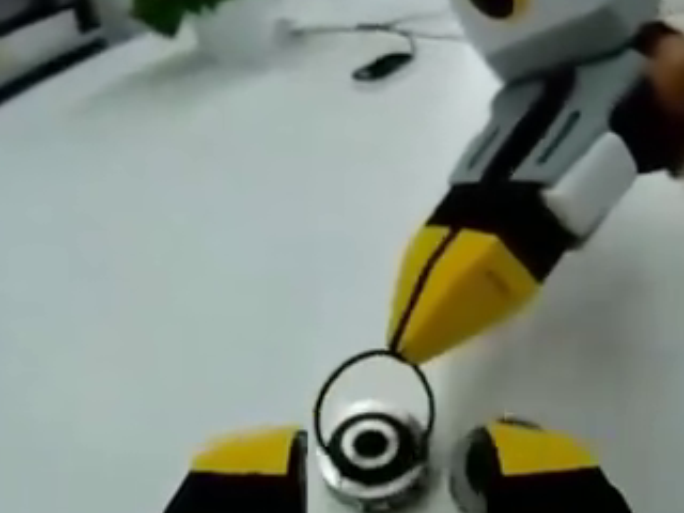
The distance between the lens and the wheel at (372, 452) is 152 millimetres.
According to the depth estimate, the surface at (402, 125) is 404 millimetres from the camera.
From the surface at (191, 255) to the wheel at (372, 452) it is 184 millimetres.
